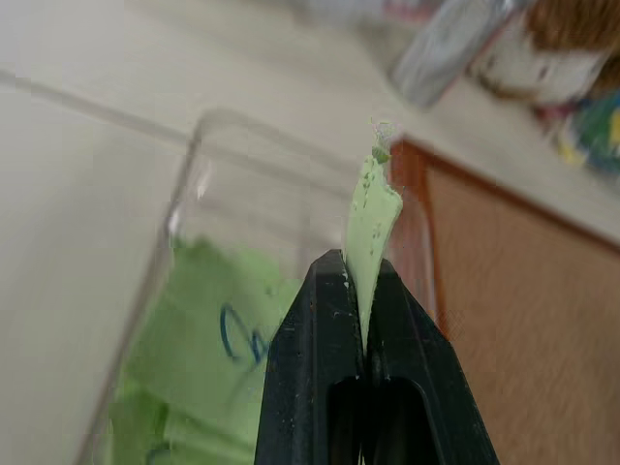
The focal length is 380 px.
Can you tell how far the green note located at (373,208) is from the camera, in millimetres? 73 millimetres
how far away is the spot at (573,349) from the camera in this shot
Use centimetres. 25.5 centimetres
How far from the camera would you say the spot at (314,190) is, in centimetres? 22.2 centimetres
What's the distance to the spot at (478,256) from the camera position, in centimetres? 25.6 centimetres
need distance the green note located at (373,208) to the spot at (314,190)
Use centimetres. 15.1 centimetres
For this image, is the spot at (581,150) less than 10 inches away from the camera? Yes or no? no
